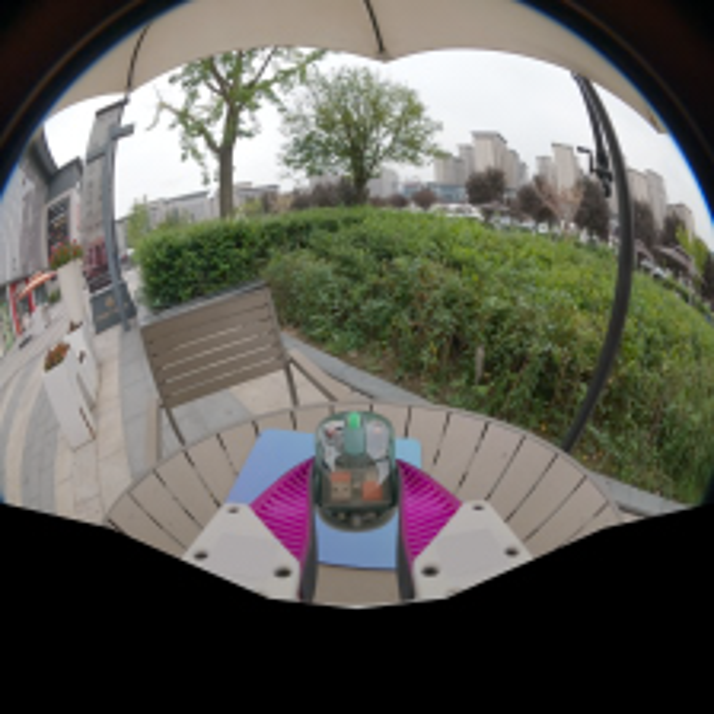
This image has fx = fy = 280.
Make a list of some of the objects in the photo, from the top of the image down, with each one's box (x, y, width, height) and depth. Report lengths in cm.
brown slatted chair: [140, 280, 220, 185], 84.3 cm
blue mat: [226, 430, 195, 141], 40.1 cm

